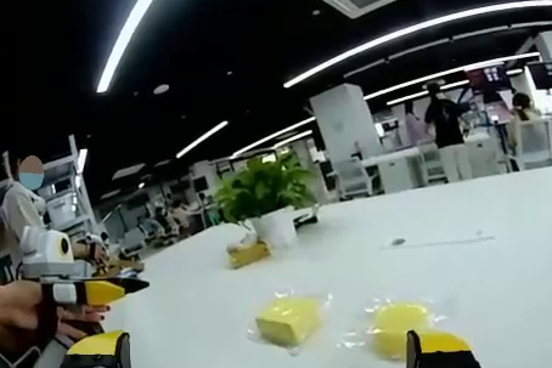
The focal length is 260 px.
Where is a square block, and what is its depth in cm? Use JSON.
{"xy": [288, 320], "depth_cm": 36.9}
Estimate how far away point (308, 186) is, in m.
0.936
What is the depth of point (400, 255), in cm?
51.0
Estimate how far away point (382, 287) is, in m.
0.426
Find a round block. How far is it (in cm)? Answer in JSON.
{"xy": [396, 327], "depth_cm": 26.3}
